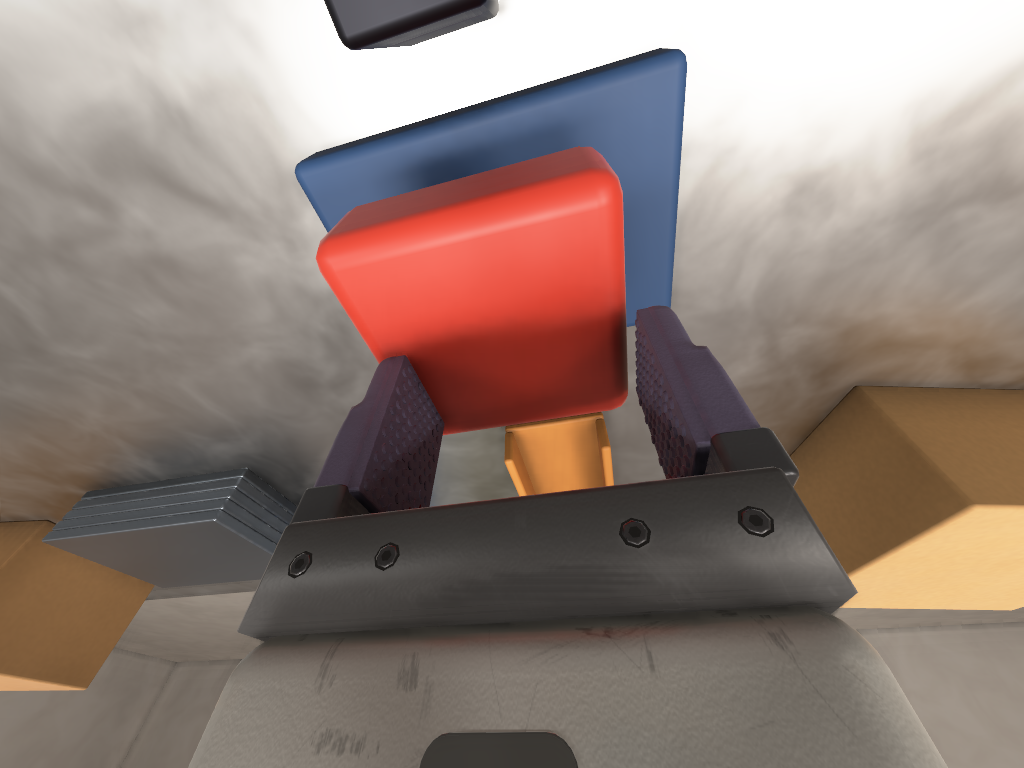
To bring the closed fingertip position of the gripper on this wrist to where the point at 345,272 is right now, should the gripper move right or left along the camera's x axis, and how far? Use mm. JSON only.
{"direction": "left", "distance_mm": 53}

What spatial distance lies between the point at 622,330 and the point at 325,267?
0.305 feet

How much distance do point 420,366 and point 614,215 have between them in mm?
78

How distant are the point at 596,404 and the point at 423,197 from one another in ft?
0.305

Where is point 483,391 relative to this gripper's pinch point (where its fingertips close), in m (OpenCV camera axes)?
(-0.016, 0.006, 0.006)

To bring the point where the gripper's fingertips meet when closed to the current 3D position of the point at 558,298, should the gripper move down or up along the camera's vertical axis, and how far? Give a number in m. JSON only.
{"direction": "up", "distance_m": 0.022}

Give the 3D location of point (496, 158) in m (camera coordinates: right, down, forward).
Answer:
(-0.007, -0.103, 0.166)

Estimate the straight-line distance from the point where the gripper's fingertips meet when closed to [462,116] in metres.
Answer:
0.118

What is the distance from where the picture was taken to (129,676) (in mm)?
4901

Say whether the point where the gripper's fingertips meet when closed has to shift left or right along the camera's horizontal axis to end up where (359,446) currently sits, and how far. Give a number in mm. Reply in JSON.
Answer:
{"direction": "left", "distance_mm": 46}

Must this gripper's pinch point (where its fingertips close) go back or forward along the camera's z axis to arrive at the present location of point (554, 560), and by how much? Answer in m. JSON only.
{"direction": "back", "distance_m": 0.073}

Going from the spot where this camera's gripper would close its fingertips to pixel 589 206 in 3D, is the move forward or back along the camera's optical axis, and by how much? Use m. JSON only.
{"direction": "back", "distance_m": 0.039}

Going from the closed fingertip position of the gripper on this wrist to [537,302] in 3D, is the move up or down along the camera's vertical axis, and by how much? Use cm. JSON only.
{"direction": "up", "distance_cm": 2.1}

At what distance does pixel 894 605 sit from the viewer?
0.353 metres

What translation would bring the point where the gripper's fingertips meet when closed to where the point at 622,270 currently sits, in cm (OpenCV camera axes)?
(2.7, -3.0, -2.4)

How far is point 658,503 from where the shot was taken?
0.199ft

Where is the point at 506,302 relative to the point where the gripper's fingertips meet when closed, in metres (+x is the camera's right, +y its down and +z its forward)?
(-0.007, -0.021, -0.020)

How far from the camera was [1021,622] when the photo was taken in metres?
3.723

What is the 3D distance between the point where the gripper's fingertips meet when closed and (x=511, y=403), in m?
0.016

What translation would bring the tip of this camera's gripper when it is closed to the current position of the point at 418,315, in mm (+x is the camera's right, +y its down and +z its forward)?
(-35, -18, -17)
